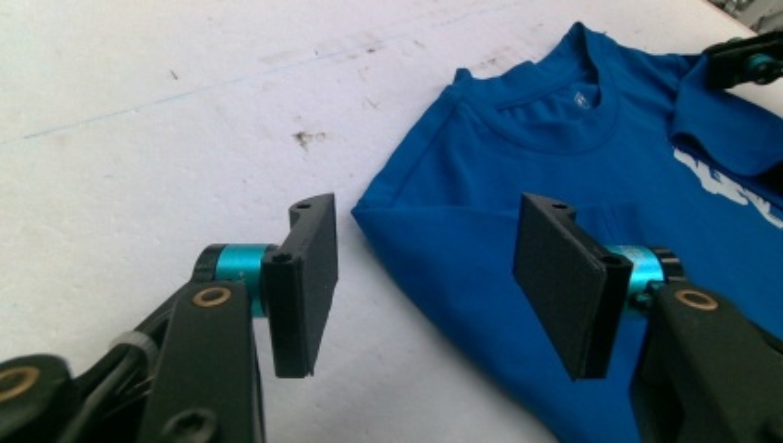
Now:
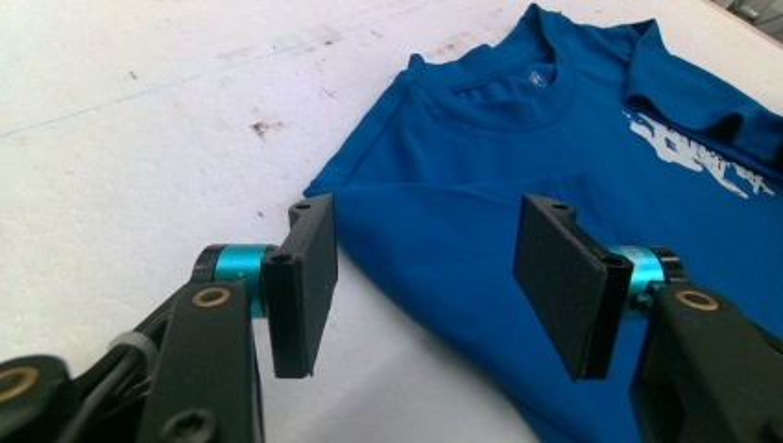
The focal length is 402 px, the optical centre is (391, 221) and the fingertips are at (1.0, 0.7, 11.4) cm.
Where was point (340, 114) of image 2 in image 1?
[384, 127]
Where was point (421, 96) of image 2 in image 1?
[469, 113]
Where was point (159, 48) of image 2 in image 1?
[201, 48]
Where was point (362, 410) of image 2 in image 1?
out of view
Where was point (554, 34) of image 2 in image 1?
[598, 54]
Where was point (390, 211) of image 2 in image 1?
[438, 234]
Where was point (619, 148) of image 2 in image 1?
[663, 177]
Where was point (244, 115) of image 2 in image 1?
[287, 123]
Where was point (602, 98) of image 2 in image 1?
[646, 124]
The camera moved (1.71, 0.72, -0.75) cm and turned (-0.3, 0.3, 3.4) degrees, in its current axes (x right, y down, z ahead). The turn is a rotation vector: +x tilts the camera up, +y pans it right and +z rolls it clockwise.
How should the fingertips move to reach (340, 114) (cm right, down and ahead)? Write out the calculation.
Same point in image 1: (384, 127)
Lens distortion: small
Without the rotation = (384, 127) rotated by (0.3, -0.3, -3.4) degrees = (376, 125)
Disparity in x = 376 − 340 = 36 px
Pixels from centre = 376 − 391 = -15 px
Depth = (focal length × move right − pixels from centre × move ahead) / disparity = (402 × 1.71 − (-15) × (-0.75)) / 36 = (687.42 − 11.25) / 36 = 676.17 / 36 = 18.8 cm
Right of the camera = (x − centre x) × depth / focal length = (340 − 391) × 18.8 / 402 = -2.4 cm
Down from the camera = (y − centre y) × depth / focal length = (114 − 221) × 18.8 / 402 = -5.0 cm
From the fingertips = (right, down, depth) − fingertips = (-2.4, -5.0, 18.8) − (1.0, 0.7, 11.4) = (-3.4, -5.7, 7.4) cm
Is that point where the fingertips would close? no
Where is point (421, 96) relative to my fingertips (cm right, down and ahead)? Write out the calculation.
Same point in image 1: (469, 113)
Lens distortion: small
Without the rotation = (469, 113) rotated by (0.3, -0.3, -3.4) degrees = (460, 106)
Disparity in x = 460 − 421 = 39 px
Pixels from centre = 460 − 391 = 69 px
Depth = (focal length × move right − pixels from centre × move ahead) / disparity = (402 × 1.71 − 69 × (-0.75)) / 39 = (687.42 − (-51.75)) / 39 = 739.17 / 39 = 19.0 cm
Right of the camera = (x − centre x) × depth / focal length = (421 − 391) × 19.0 / 402 = 1.4 cm
Down from the camera = (y − centre y) × depth / focal length = (96 − 221) × 19.0 / 402 = -5.9 cm
From the fingertips = (right, down, depth) − fingertips = (1.4, -5.9, 19.0) − (1.0, 0.7, 11.4) = (0.4, -6.6, 7.6) cm
Is that point where the fingertips would close? no
